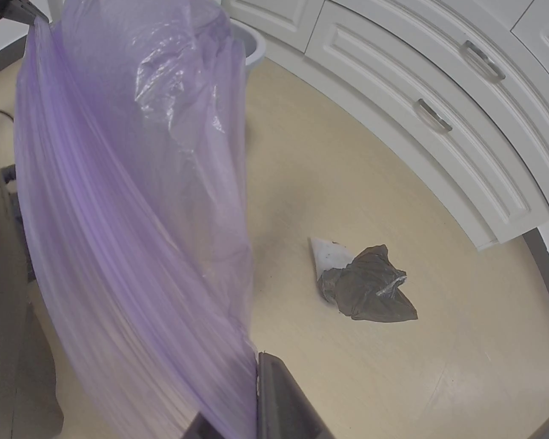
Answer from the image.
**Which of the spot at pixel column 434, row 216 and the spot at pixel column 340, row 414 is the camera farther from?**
the spot at pixel column 434, row 216

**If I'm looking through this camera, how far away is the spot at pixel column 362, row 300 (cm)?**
around 22.9 cm

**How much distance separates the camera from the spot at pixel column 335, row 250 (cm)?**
around 34.4 cm

